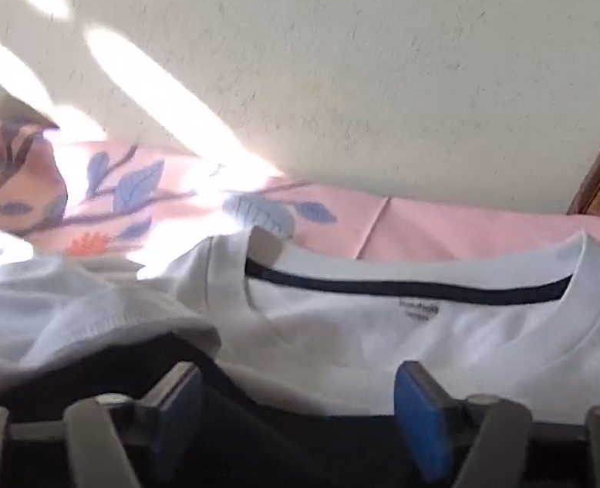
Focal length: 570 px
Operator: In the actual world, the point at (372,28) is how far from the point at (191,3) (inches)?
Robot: approx. 4.5 in
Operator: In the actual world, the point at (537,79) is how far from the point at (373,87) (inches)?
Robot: approx. 3.7 in
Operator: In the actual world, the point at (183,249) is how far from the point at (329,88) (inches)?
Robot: approx. 5.4 in
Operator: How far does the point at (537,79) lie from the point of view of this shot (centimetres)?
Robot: approx. 28.3 cm
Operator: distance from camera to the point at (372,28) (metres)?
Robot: approx. 0.301 m
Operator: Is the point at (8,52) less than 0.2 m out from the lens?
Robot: no
